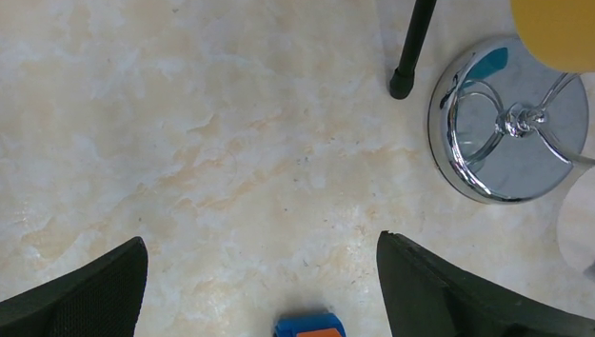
Query: Is it the surface at <89, 56> or the surface at <454, 132> that's closer to the camera?
Result: The surface at <89, 56>
Query: Tell me the distance from the viewpoint to the surface at <273, 252>.
Result: Around 34.1 cm
Query: Please determine whether the surface at <348, 274> is closer to the camera than the surface at <59, 181>. Write 1 for yes and 0 for no.
Result: 0
Query: camera to the surface at <85, 139> distance pls
Result: Around 30.4 cm
